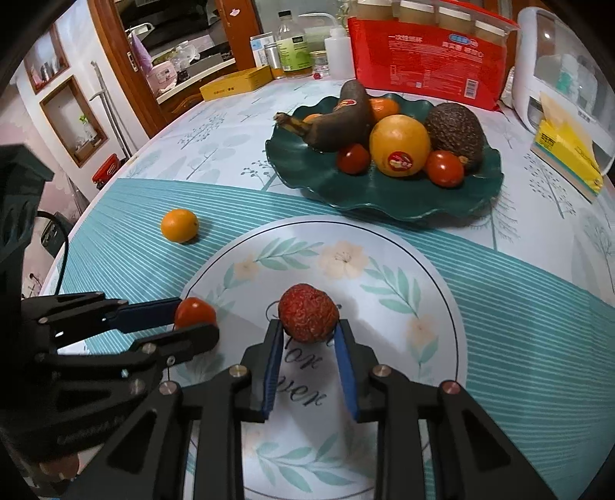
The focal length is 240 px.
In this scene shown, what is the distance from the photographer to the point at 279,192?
20.6 cm

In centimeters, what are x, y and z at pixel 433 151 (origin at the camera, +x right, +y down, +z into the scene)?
(10.7, -9.7, 16.4)

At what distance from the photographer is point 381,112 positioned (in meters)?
0.207

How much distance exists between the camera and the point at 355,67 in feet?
1.029

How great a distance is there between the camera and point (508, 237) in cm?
14.2

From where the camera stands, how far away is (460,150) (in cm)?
15.4

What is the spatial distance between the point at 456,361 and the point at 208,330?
147 mm

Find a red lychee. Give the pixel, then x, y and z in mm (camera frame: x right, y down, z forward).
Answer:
(309,312), at (0, 23, 113)

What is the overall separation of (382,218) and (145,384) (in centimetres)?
17.9

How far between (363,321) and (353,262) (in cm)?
4.1

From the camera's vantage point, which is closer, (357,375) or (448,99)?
(357,375)

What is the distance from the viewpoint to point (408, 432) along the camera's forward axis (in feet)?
0.161

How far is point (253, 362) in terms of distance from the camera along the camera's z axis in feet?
0.286

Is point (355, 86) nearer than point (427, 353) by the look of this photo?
No

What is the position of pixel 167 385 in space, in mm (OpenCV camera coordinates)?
(-50, 43, 64)

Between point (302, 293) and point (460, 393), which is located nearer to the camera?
point (460, 393)

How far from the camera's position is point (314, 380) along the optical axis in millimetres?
120

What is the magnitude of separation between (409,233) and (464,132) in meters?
0.110
